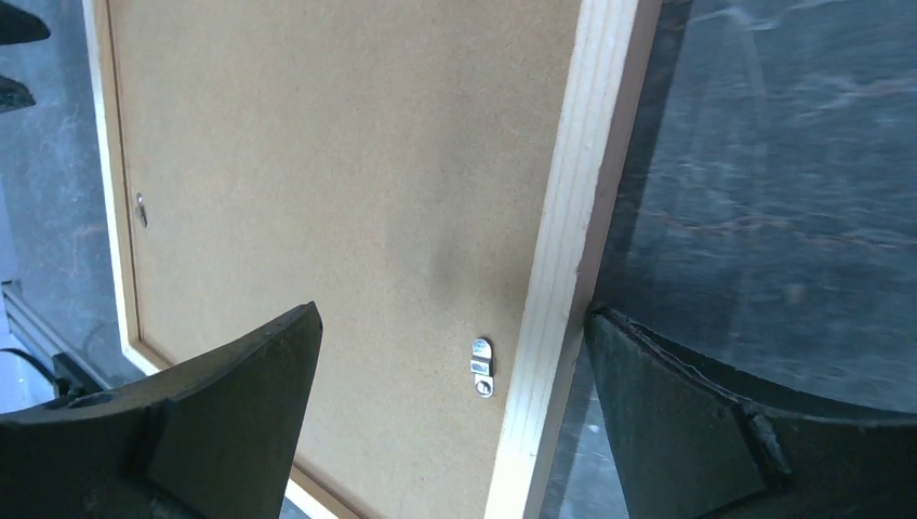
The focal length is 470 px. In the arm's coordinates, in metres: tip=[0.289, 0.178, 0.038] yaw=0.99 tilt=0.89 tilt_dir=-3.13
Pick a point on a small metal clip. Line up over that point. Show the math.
Small metal clip: at (482, 350)
Where the gripper would land: (491, 296)
Offset right in the image ≈ -0.004 m
Offset up in the image ≈ -0.022 m
Image right, in the arm's axes = (cos(yaw), sin(yaw)) = (cos(0.99), sin(0.99)) = (0.549, 0.836)
Image up, in the arm's axes = (-sin(yaw), cos(yaw)) = (-0.836, 0.549)
Move = offset right × image right + offset up × image up = -0.004 × (0.549, 0.836) + (-0.022) × (-0.836, 0.549) = (0.016, -0.015) m
Goal = tip + move = (0.289, 0.178) + (0.016, -0.015) = (0.305, 0.163) m
Length of the move = √(0.016² + (-0.015)²) = 0.022 m
Lined up to begin with (within 0.02 m)? 0.022 ≥ 0.02, so no
